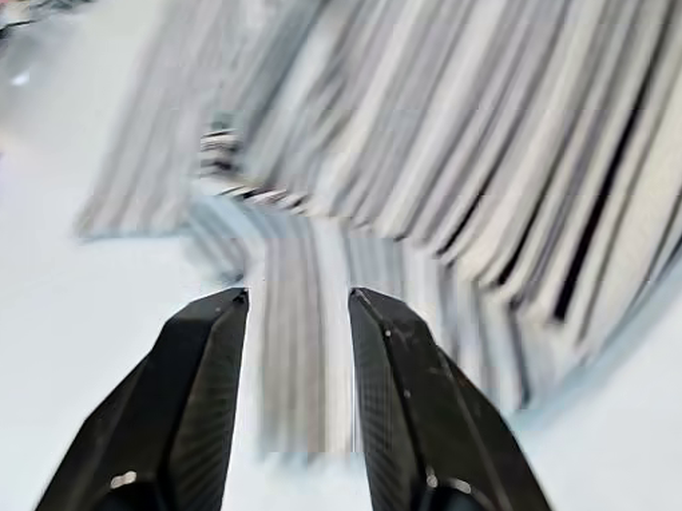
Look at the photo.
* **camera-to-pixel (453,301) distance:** 0.16 m
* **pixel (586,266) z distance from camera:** 0.15 m
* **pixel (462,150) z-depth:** 0.19 m
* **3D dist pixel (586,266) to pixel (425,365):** 0.11 m
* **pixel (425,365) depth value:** 0.07 m
